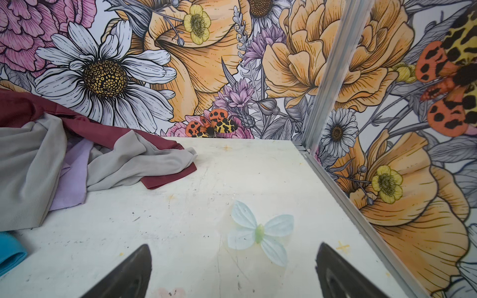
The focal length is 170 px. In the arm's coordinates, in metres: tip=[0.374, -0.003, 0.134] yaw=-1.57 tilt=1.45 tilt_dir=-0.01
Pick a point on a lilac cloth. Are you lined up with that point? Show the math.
Lilac cloth: pixel (70, 195)
Spot straight below the gripper: below the image
Error right in the image: about -0.250 m
Error up in the image: about 0.144 m
Image right, in the arm's axes = (cos(yaw), sin(yaw)) = (cos(-1.57), sin(-1.57)) = (0.001, -1.000)
Image up, in the arm's axes = (-sin(yaw), cos(yaw)) = (1.000, 0.001)
Move = error right * image right + error up * image up = -0.250 * (0.001, -1.000) + 0.144 * (1.000, 0.001) = (0.144, 0.250) m
Target = tip + move = (0.374, -0.003) + (0.144, 0.250) = (0.518, 0.247) m
Distance to move = sqrt(0.144^2 + 0.250^2) = 0.289 m
Lined up (within 0.02 m)? 0.289 >= 0.02, so no
